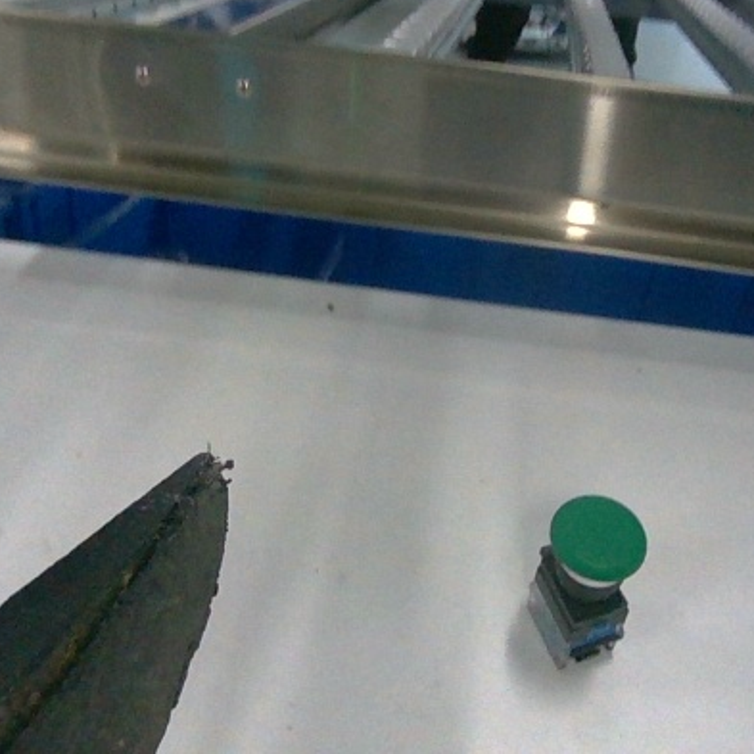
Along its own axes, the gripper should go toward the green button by 4 cm right and 16 cm down.
